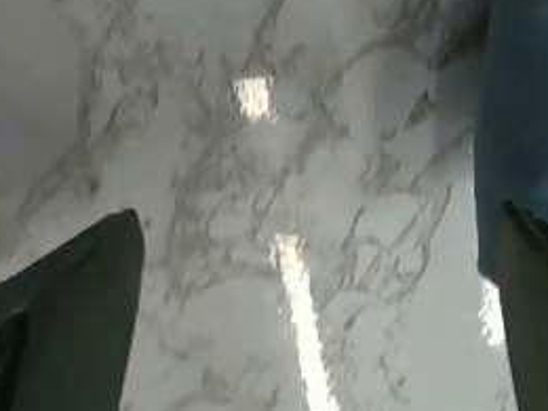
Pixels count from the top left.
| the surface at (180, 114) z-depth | 0.157 m. |
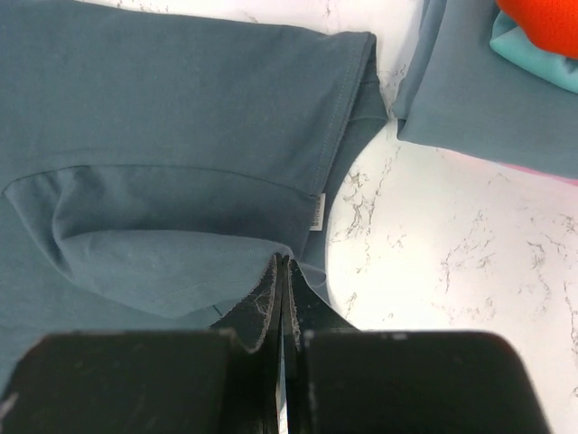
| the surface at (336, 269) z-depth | 0.253 m. |
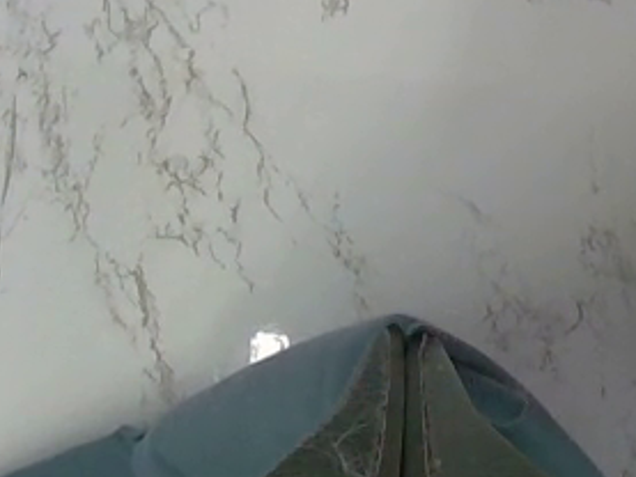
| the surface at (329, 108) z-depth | 0.388 m. |
